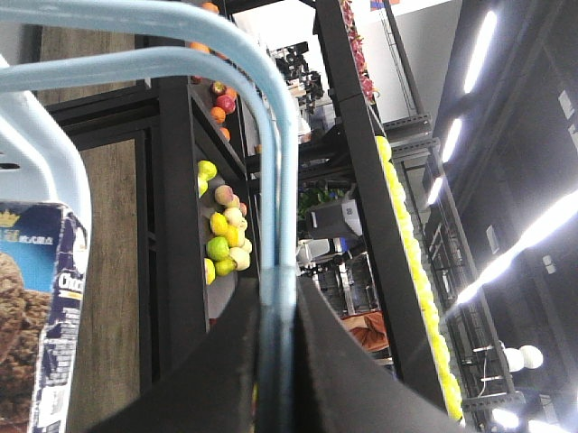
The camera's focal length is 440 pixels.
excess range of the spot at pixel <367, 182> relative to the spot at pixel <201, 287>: 36cm
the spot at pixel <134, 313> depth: 128cm
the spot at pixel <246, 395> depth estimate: 7cm
